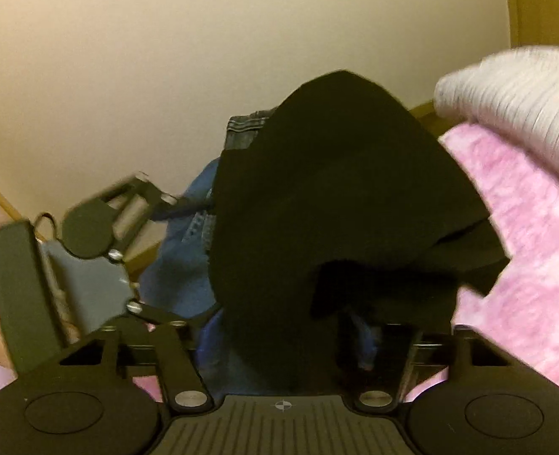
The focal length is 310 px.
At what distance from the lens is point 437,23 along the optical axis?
118.7cm

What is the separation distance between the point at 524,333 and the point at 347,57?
1286mm

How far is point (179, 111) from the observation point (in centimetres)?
116.9

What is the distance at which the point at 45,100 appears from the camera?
917mm

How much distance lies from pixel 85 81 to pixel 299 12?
0.878 m

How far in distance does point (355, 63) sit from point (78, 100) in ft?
3.848

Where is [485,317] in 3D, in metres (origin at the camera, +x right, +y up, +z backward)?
(0.240, -0.103, -0.301)

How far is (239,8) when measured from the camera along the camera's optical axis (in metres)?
0.985

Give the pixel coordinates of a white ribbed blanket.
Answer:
(545,109)

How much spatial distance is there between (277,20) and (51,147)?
3.451ft

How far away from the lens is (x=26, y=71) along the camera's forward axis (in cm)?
81.3

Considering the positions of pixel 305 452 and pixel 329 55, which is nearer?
pixel 305 452

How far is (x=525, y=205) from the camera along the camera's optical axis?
0.366 m

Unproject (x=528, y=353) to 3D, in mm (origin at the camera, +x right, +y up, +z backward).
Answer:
(281, -139, -252)

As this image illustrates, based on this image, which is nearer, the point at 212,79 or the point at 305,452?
the point at 305,452

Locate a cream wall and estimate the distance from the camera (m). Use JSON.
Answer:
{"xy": [158, 67], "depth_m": 1.031}

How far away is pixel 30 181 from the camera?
1.068m

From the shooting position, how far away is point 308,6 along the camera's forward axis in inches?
41.00

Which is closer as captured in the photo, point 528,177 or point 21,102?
point 528,177
